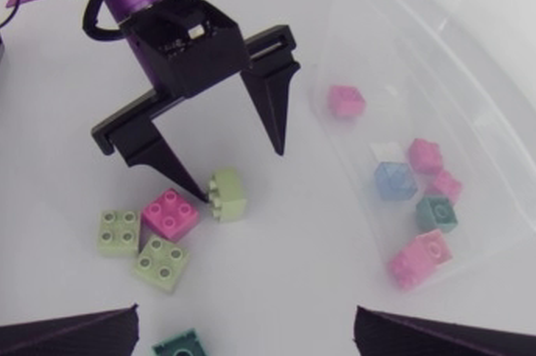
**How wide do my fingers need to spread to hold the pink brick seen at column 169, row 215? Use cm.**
Best guess: 3.5 cm.

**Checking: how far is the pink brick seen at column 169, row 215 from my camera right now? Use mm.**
It's 262 mm away.

